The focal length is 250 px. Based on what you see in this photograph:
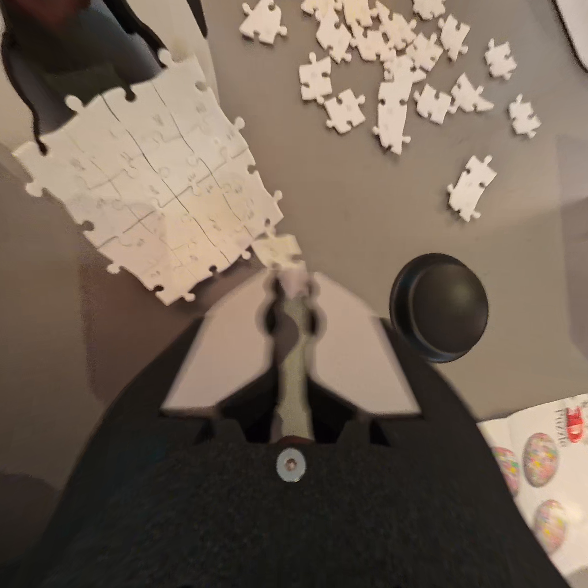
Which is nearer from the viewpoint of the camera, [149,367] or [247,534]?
[247,534]

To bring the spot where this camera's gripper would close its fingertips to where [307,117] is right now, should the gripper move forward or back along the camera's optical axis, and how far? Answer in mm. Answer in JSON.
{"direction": "forward", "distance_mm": 50}

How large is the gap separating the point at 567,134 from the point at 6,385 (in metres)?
0.506

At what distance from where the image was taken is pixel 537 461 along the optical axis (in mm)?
219

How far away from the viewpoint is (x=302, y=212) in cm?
18.8

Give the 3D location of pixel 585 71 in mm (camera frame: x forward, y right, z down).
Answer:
(261, 308, -236)

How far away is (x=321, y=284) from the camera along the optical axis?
0.372 feet

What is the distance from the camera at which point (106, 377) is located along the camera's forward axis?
15.4 cm

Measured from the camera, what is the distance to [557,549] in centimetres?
21.8

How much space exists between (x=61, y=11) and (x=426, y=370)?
0.232 m

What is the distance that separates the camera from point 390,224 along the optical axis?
20.4 centimetres

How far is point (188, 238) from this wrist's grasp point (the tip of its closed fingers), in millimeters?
75

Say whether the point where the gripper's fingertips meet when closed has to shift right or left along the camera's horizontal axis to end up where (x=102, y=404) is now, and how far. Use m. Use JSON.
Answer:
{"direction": "left", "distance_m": 0.118}

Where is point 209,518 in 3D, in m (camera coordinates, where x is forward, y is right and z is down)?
(0.042, -0.014, 0.038)

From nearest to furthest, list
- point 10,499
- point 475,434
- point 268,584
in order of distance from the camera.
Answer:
point 268,584
point 475,434
point 10,499

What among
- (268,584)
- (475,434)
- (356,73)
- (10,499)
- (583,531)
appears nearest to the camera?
(268,584)

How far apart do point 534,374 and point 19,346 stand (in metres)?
0.391

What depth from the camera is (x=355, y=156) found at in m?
0.200

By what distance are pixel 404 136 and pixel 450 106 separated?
59mm

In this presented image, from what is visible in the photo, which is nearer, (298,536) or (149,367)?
(298,536)

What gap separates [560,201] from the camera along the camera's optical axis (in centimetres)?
24.4

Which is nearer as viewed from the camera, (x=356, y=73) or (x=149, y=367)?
(x=149, y=367)

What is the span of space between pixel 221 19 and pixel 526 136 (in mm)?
290

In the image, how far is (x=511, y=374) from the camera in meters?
0.220

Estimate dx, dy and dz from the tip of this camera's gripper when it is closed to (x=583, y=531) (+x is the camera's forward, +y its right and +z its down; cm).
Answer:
(8.3, 26.6, 22.8)

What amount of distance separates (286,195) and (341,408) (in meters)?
0.161

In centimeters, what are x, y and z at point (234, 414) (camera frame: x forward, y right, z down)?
(6.5, -1.6, 3.2)
